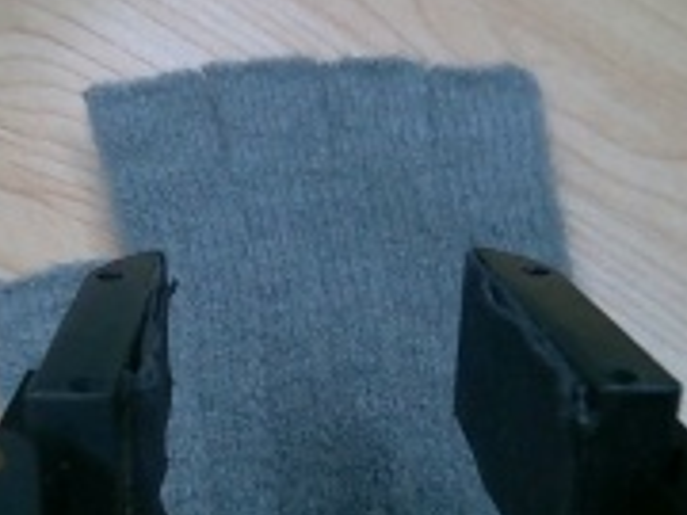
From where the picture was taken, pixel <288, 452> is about 0.145 m away.
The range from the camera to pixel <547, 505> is 0.079 m.
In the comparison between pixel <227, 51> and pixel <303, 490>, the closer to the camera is pixel <303, 490>.
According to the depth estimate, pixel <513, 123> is 0.175 m from the camera.
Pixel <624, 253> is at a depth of 0.167 m.
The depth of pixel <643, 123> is 0.181 m.
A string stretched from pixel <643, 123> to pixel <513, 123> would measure 0.028 m.
